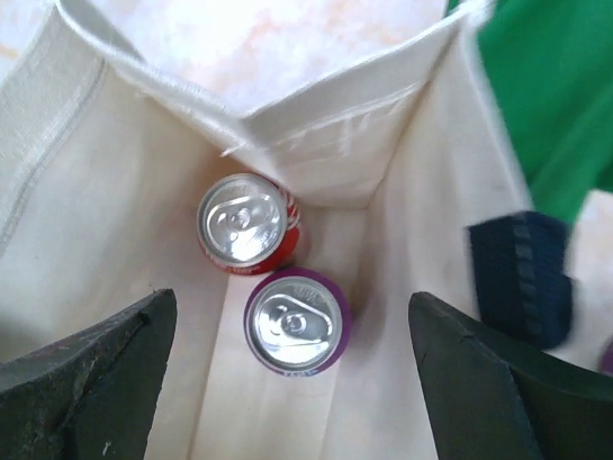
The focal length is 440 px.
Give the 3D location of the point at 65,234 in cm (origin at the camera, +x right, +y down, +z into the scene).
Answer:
(-10.0, 0.2, 18.2)

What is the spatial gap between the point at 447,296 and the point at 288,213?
125mm

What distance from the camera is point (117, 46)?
160mm

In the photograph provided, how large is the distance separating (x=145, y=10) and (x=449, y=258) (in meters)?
0.404

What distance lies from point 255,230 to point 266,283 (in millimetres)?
32

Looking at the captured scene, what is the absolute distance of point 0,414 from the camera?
0.202ft

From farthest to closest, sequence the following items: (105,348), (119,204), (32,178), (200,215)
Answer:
1. (200,215)
2. (119,204)
3. (32,178)
4. (105,348)

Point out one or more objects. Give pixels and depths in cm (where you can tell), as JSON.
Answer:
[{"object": "canvas bag", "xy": [394, 140]}, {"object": "red can", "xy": [243, 224], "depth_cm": 25.6}, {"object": "purple can", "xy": [296, 321], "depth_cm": 24.9}]

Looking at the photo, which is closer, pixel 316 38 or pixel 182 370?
pixel 182 370

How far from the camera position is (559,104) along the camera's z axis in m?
0.238

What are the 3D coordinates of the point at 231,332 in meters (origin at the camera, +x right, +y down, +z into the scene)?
(-0.062, 0.084, 0.360)

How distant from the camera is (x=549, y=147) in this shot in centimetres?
25.6

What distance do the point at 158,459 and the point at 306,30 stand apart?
1.244 feet

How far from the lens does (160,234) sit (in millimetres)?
255

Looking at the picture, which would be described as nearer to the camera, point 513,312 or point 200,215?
point 513,312

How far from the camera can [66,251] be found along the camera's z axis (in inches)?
7.32

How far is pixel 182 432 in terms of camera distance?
1.119 ft

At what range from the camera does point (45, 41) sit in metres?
0.144
